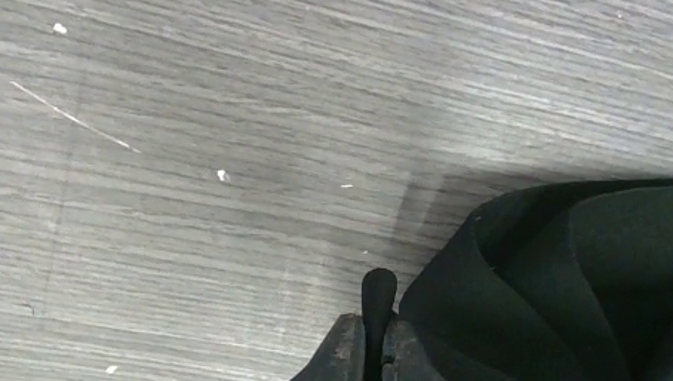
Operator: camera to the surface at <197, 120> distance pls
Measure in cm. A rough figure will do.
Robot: 19 cm
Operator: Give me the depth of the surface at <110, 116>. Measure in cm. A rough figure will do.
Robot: 18 cm
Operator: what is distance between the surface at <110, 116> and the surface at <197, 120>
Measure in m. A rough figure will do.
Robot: 0.02 m
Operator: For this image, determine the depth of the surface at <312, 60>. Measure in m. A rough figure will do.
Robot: 0.18 m
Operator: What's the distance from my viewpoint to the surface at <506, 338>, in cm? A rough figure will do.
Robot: 18 cm
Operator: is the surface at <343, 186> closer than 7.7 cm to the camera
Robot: No
